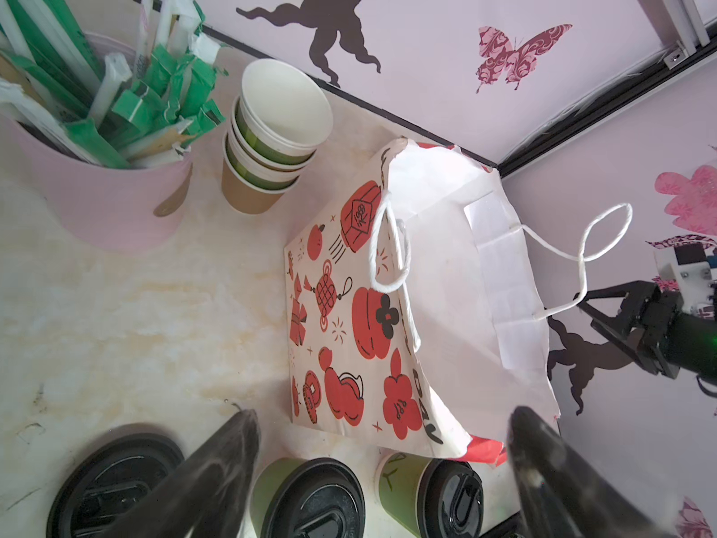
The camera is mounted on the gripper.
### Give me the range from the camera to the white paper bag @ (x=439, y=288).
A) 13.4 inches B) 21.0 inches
A)

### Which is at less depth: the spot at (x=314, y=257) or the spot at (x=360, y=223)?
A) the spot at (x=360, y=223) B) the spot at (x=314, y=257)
A)

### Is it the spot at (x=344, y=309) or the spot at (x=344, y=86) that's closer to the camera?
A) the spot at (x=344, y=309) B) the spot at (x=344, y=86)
A)

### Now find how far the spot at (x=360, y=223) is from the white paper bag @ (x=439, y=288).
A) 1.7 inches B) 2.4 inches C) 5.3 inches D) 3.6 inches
C)

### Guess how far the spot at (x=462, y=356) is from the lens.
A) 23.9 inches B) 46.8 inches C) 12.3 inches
C)

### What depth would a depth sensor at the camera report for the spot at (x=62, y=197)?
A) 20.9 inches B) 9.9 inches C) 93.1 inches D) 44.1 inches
B)

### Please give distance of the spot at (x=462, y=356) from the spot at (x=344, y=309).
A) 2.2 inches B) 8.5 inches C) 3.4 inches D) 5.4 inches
D)

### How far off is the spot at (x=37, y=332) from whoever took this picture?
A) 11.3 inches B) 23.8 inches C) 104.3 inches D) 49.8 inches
A)

